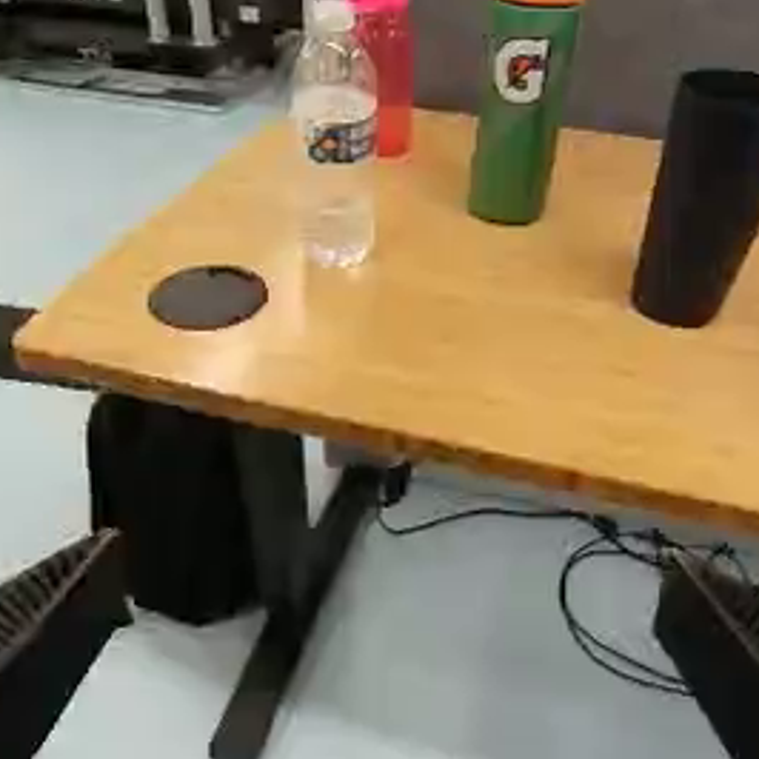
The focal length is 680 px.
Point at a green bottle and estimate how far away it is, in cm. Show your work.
Position in the image: (537, 7)
Edge pixels: (488, 77), (563, 91)
Span in pixels = sqrt((563 - 488)**2 + (91 - 77)**2) = 76 px
Real span ~ 6.4 cm
Depth = focal length * real span / span in pixels = 680 * 6.4 / 76 = 57.3 cm
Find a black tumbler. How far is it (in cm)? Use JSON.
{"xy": [740, 121], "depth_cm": 41.6}
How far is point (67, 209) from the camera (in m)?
2.155
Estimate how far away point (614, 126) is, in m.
0.860
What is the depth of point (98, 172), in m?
2.351
